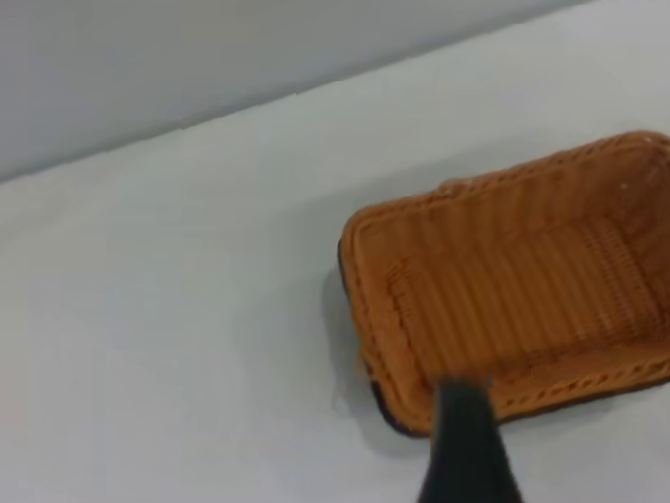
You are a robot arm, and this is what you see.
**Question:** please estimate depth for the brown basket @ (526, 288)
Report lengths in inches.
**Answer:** I'd say 27.4 inches.

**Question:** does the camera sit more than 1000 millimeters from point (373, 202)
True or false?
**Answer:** false

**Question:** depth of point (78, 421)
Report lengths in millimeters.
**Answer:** Maybe 663 millimeters.

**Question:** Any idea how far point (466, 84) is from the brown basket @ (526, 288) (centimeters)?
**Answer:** The distance is about 27.4 centimeters.

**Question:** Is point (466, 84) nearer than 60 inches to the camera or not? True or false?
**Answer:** true

